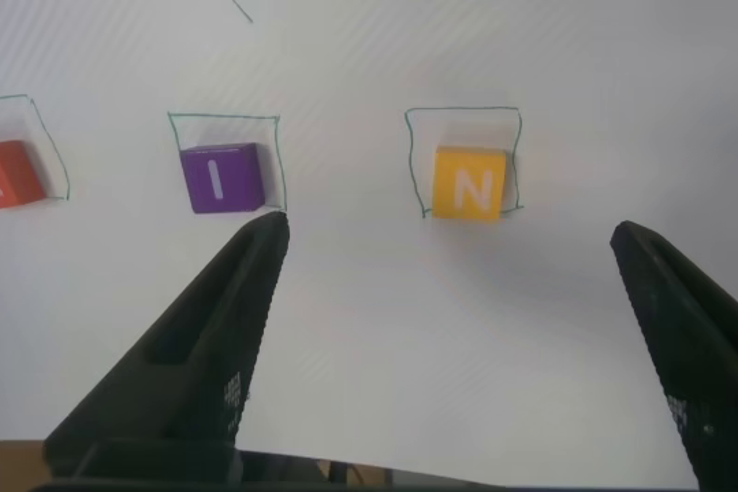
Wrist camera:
Planning a pinch grasp: is the block seen at [470, 168] narrower than the 5 centimetres finger gap?
Yes
